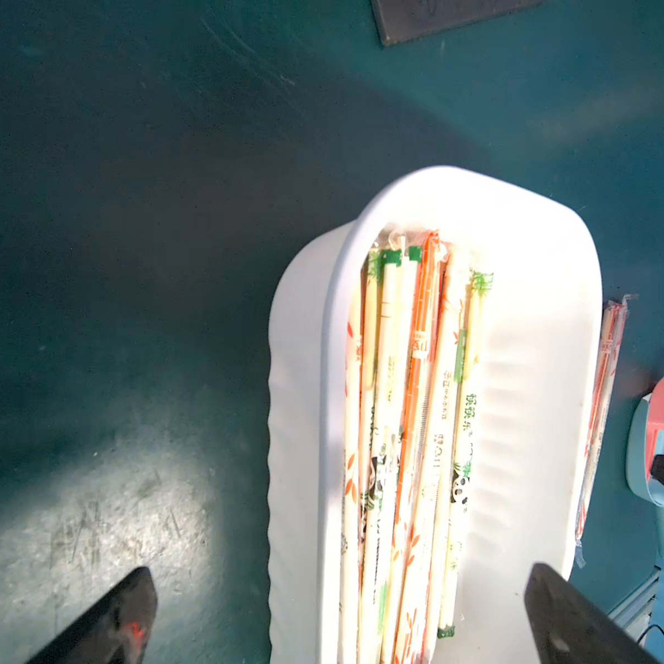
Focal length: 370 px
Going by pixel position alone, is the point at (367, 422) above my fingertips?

yes

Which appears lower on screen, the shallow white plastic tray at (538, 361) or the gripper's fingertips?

the gripper's fingertips

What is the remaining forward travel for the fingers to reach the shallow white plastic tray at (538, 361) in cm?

11.1

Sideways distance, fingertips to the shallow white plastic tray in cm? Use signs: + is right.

+10.4

